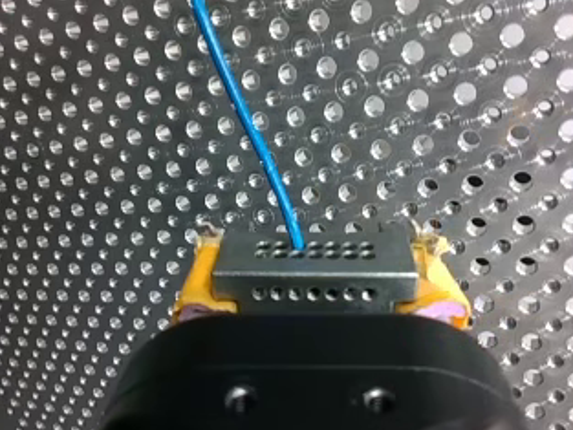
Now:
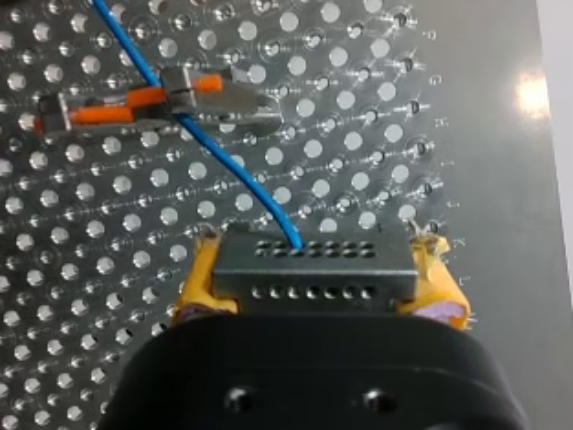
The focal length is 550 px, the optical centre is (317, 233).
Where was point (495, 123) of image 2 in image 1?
out of view
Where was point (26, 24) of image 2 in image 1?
out of view
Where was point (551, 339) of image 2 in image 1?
out of view
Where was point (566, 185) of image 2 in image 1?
out of view
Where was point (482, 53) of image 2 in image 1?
out of view
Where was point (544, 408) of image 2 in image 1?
out of view
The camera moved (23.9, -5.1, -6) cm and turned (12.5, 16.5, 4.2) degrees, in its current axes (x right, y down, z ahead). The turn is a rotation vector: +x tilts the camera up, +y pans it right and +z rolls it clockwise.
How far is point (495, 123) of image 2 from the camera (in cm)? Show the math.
Match in image 1: out of view, so can't triangulate
Estimated depth ≈ 29.0 cm
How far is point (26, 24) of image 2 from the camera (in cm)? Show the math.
Match in image 1: out of view, so can't triangulate
Estimated depth ≈ 27.7 cm
